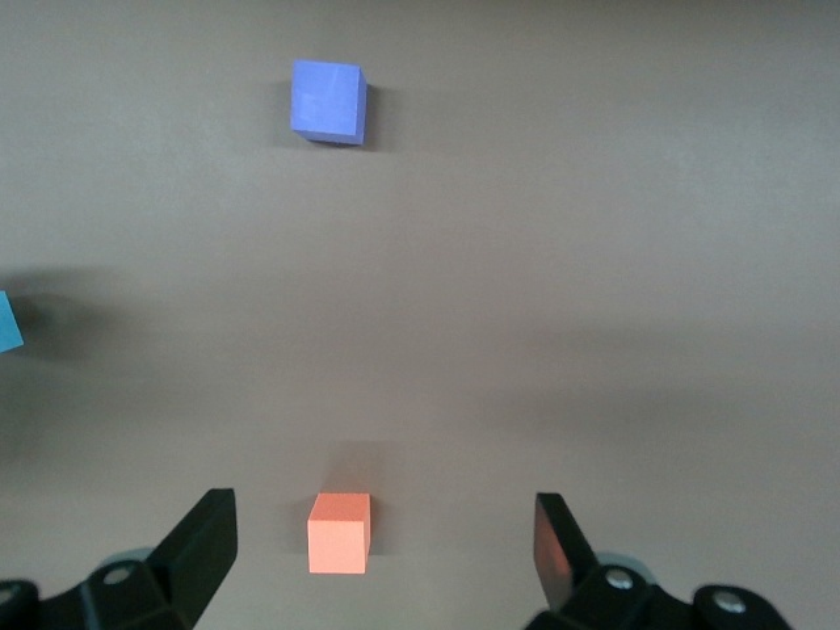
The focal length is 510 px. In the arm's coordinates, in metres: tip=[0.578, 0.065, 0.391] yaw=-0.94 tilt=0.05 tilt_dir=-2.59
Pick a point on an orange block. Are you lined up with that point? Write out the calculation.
Orange block: pixel (339, 517)
Where the gripper would land: (411, 312)
Gap right in the picture: about -0.081 m
Gap up in the picture: about -0.216 m
Picture right, in the arm's axes = (cos(yaw), sin(yaw)) = (cos(-0.94), sin(-0.94)) = (0.590, -0.808)
Picture up, in the arm's axes = (-sin(yaw), cos(yaw)) = (0.808, 0.590)
Move = gap right * picture right + gap up * picture up = -0.081 * (0.590, -0.808) + (-0.216) * (0.808, 0.590) = (-0.222, -0.062) m
New position = tip + move = (0.578, 0.065) + (-0.222, -0.062) = (0.356, 0.003) m
Distance to move = sqrt((-0.222)^2 + (-0.062)^2) = 0.230 m
Lined up (within 0.02 m)? 0.230 >= 0.02, so no
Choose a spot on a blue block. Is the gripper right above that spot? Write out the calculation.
Blue block: pixel (328, 91)
Where the gripper would land: (411, 312)
Gap right in the picture: about -0.071 m
Gap up in the picture: about 0.214 m
Picture right, in the arm's axes = (cos(yaw), sin(yaw)) = (cos(-0.94), sin(-0.94)) = (0.590, -0.808)
Picture up, in the arm's axes = (-sin(yaw), cos(yaw)) = (0.808, 0.590)
Move = gap right * picture right + gap up * picture up = -0.071 * (0.590, -0.808) + 0.214 * (0.808, 0.590) = (0.131, 0.184) m
New position = tip + move = (0.578, 0.065) + (0.131, 0.184) = (0.709, 0.249) m
Distance to move = sqrt(0.131^2 + 0.184^2) = 0.226 m
Lined up (within 0.02 m)? 0.226 >= 0.02, so no
